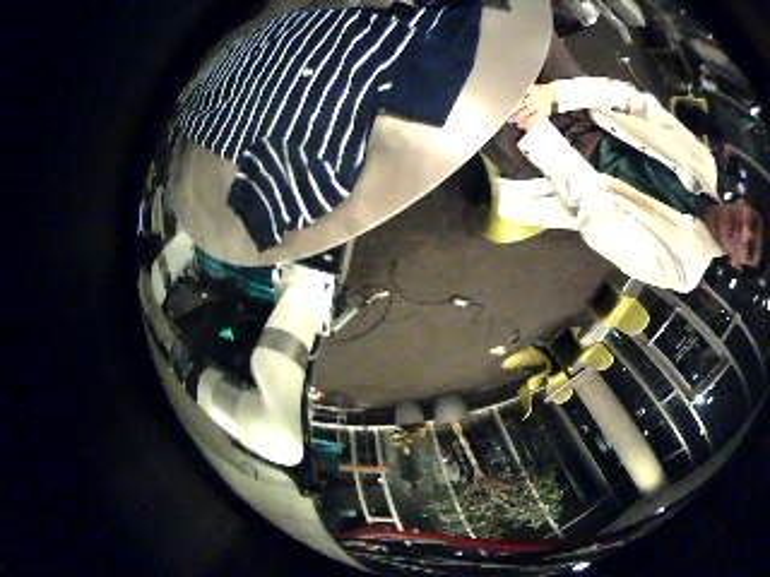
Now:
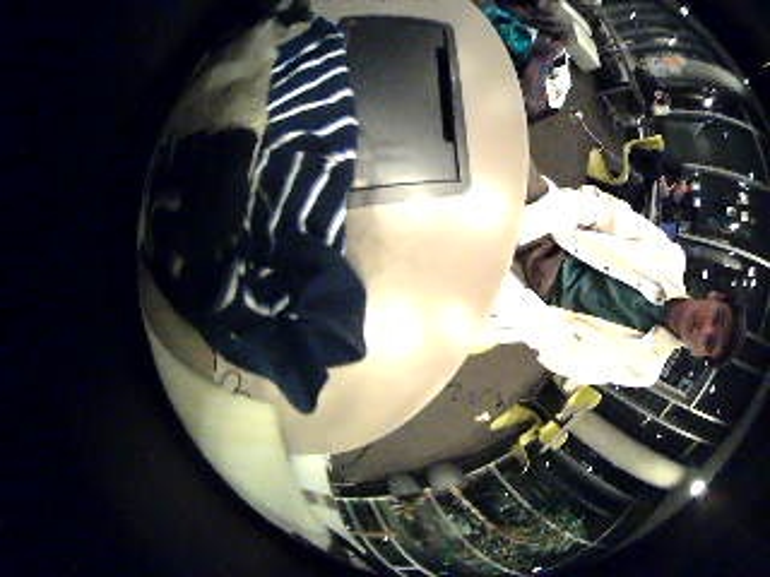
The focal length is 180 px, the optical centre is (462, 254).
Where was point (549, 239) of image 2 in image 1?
[586, 116]
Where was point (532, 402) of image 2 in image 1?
[547, 348]
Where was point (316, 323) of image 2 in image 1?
moved
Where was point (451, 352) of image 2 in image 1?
[494, 104]
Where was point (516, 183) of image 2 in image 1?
[543, 20]
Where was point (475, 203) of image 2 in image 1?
[513, 17]
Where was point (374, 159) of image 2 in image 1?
out of view
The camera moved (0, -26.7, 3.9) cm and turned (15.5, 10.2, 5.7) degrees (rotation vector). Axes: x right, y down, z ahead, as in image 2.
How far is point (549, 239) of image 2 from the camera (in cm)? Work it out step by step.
Match in image 1: (586, 116)
Lens distortion: too large to triangulate
Estimated depth ≈ 49.8 cm
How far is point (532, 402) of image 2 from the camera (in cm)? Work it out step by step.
Match in image 1: (547, 348)
Lens distortion: too large to triangulate
Estimated depth ≈ 194.9 cm
